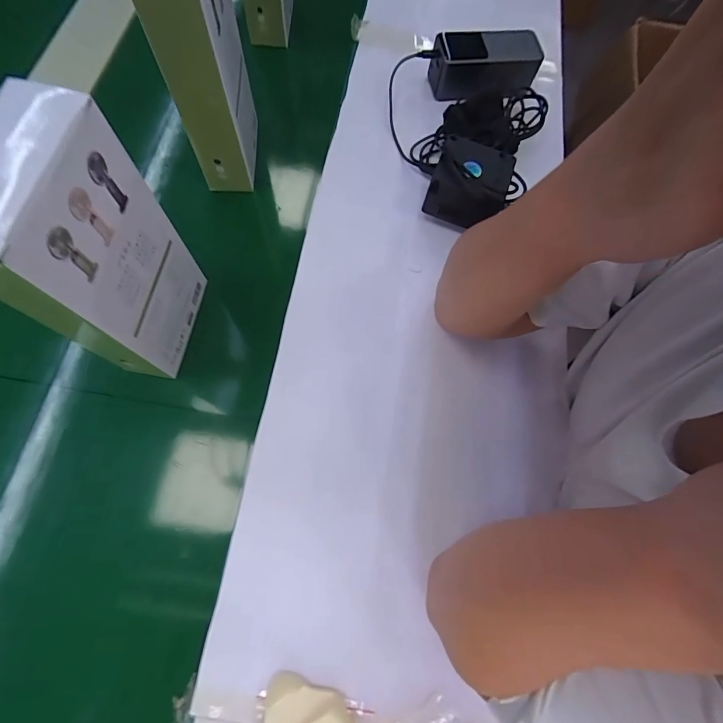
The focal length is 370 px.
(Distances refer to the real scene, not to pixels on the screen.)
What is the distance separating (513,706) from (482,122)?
52.2 centimetres

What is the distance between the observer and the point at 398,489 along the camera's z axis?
352 millimetres

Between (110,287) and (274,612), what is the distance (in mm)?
265

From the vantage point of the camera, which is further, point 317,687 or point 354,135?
point 354,135

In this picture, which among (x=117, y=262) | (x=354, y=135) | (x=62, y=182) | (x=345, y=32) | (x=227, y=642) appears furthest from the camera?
(x=345, y=32)

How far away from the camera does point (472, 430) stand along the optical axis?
0.369 meters

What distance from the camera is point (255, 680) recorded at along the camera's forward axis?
10.98 inches

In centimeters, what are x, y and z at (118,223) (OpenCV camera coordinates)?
(-15.9, -9.0, 24.5)

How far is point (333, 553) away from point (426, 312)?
0.247m

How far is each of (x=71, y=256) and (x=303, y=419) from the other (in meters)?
0.222

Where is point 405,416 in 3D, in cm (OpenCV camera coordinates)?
(4.4, 5.5, 37.8)

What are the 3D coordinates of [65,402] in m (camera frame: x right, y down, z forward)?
(-0.279, 0.038, 0.354)

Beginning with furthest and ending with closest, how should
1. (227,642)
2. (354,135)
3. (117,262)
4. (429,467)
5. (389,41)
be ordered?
(389,41), (354,135), (429,467), (227,642), (117,262)

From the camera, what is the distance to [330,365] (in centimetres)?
38.2

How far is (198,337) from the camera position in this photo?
462mm

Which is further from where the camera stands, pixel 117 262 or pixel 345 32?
pixel 345 32

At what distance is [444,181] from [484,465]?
28.0 centimetres

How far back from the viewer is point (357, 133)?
1.505 feet

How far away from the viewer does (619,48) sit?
108.6cm

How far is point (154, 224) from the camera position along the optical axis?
28.7 cm

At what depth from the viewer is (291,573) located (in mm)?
302

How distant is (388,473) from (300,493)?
0.084m

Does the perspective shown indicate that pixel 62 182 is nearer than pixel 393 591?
Yes
